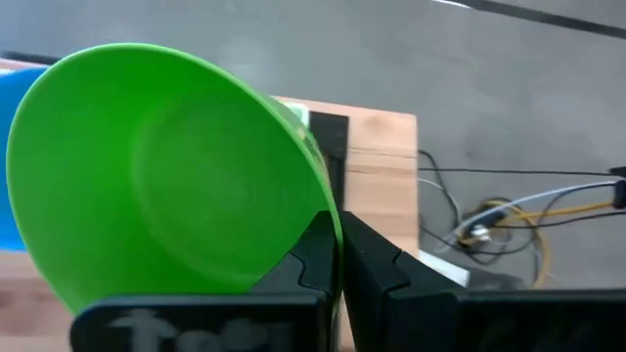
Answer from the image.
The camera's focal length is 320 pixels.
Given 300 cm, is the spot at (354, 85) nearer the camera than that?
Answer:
Yes
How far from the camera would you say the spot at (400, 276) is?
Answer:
6.4 cm from the camera.
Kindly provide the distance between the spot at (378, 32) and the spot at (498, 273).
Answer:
roughly 121.6 cm
